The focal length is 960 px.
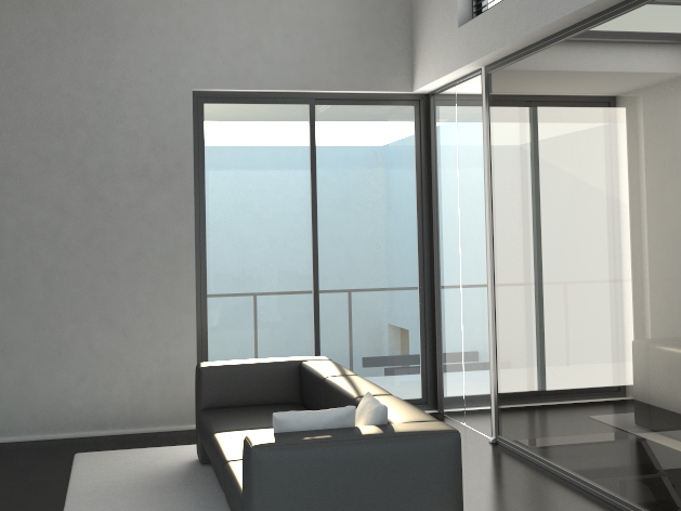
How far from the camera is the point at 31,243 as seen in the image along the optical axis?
24.2 feet

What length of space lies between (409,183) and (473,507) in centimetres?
348

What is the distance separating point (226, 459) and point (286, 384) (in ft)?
5.18

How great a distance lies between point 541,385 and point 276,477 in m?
2.67

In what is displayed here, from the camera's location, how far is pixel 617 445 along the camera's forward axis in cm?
525

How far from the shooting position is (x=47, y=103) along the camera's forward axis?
7393 millimetres

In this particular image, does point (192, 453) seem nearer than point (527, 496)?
No

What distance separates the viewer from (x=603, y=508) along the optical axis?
5.27 metres

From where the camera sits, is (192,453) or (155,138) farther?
(155,138)

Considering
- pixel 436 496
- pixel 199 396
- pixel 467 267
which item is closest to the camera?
pixel 436 496

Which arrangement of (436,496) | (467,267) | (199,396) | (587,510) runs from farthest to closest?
(467,267), (199,396), (587,510), (436,496)

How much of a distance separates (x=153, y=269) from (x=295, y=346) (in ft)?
4.37

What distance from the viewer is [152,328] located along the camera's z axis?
7606 millimetres

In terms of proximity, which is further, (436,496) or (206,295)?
(206,295)

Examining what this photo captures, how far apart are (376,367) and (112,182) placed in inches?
105

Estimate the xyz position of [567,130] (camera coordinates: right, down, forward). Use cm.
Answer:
(135, -74, 566)

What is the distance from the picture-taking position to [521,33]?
587 centimetres

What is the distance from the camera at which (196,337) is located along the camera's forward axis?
7.79 m

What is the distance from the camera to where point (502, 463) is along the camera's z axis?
20.7ft

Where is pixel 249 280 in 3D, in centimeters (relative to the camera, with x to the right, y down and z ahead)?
(-74, 21, 788)

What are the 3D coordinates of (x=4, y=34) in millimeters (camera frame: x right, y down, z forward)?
(-2585, -1704, 7312)

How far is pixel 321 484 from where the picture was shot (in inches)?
157

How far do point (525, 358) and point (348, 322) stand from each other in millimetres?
2075
